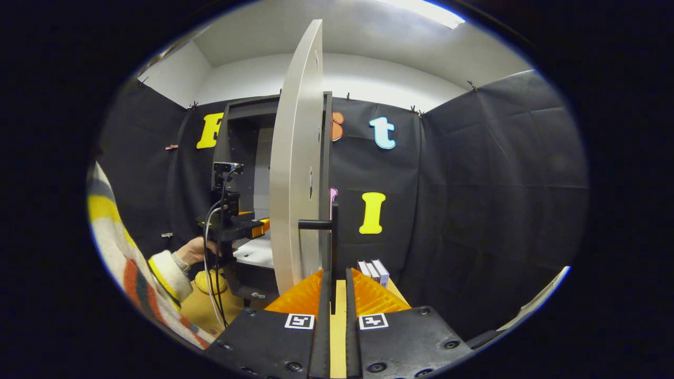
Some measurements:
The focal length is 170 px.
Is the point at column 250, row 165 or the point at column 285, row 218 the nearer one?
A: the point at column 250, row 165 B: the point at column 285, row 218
B

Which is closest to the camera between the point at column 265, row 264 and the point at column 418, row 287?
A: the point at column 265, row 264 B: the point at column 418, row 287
A

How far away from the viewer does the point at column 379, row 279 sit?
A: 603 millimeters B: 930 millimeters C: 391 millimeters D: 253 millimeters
A

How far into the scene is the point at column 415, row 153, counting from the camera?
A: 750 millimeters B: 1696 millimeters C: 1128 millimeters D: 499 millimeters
C

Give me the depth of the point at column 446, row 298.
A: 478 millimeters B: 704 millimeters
B

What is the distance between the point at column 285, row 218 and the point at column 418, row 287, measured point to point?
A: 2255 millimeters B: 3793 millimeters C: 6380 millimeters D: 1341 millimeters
D

